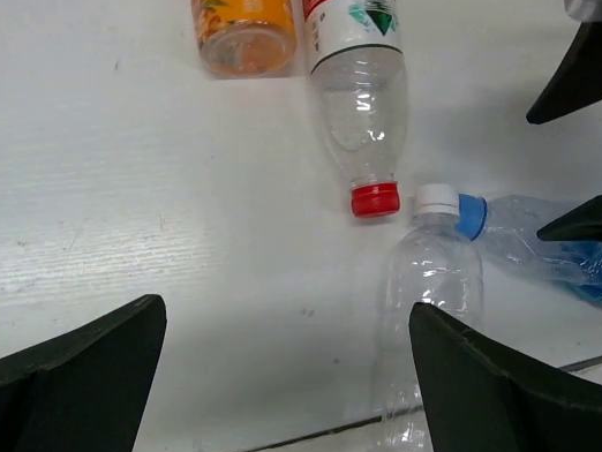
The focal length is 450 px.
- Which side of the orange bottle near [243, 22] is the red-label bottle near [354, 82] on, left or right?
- right
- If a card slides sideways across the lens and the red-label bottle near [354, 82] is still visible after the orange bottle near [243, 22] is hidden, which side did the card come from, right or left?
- left
